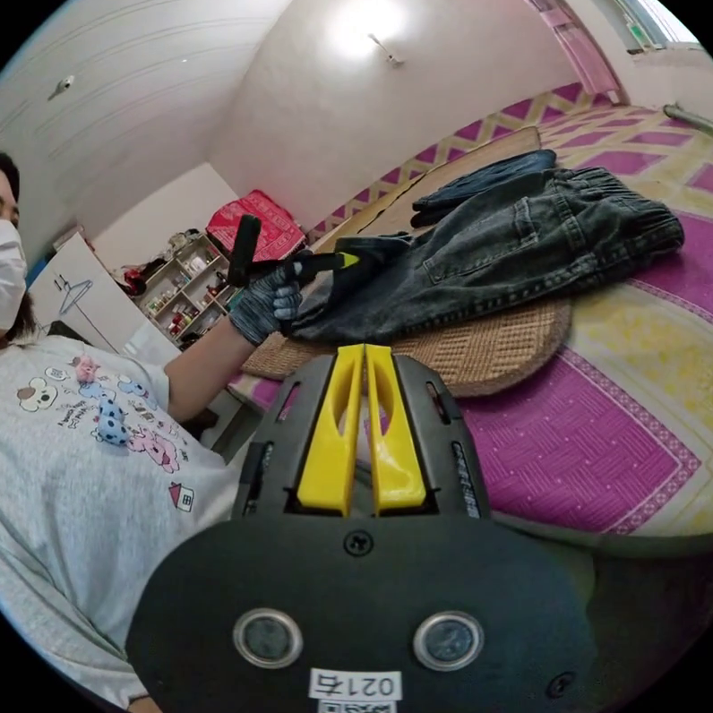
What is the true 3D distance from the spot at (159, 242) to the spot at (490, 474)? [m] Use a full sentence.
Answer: Taking depth into account, the spot at (159, 242) and the spot at (490, 474) are 3.48 metres apart.
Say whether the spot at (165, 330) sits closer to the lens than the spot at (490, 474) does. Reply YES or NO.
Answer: NO.
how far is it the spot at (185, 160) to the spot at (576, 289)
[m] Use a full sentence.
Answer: From the spot at (185, 160) to the spot at (576, 289) it is 4.00 metres.
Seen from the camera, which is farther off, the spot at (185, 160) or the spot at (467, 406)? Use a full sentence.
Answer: Given the spot at (185, 160) and the spot at (467, 406), the farther one from the lens is the spot at (185, 160).
